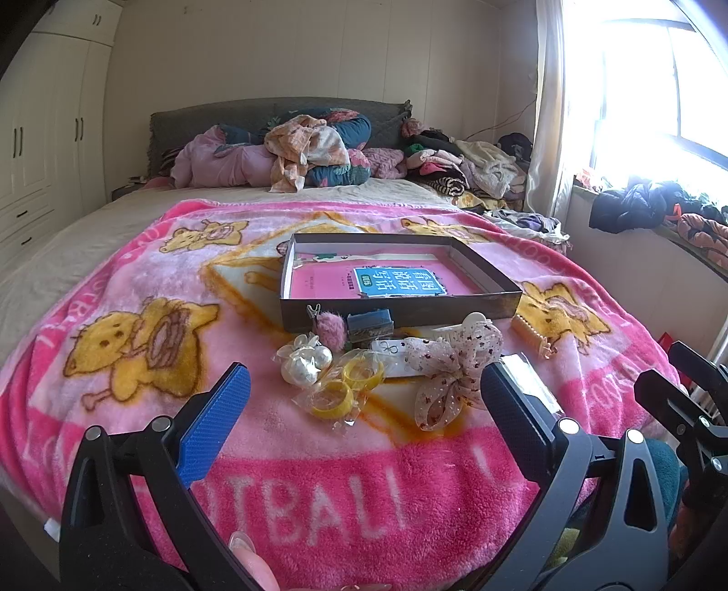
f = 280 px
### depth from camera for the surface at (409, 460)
0.18m

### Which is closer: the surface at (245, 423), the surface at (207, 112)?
The surface at (245, 423)

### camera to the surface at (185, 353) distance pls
0.24m

